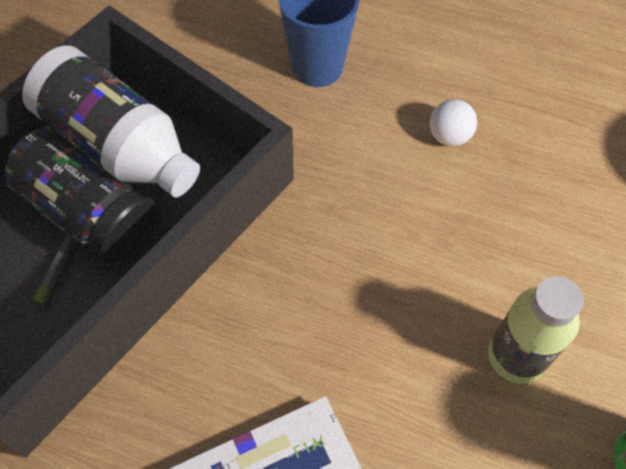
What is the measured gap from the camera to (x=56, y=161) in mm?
595

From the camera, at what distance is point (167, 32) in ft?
2.439

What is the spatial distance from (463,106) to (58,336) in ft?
1.231

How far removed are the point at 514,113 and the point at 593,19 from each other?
0.144m

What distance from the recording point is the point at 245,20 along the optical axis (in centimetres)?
75.2

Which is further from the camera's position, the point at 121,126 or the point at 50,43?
the point at 50,43

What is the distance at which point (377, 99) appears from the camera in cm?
70.9

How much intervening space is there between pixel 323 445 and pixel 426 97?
332mm

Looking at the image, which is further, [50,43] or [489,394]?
[50,43]

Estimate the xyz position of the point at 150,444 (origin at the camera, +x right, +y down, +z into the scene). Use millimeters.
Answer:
(-117, 151, 563)

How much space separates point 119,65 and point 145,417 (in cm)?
31.6

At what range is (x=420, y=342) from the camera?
60.1cm

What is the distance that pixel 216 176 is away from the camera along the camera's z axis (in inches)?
26.21

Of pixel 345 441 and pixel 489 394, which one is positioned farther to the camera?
pixel 489 394

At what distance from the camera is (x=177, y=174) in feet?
1.855

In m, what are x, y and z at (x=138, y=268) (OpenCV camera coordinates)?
(-0.121, 0.023, 0.545)

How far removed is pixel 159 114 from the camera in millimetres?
577
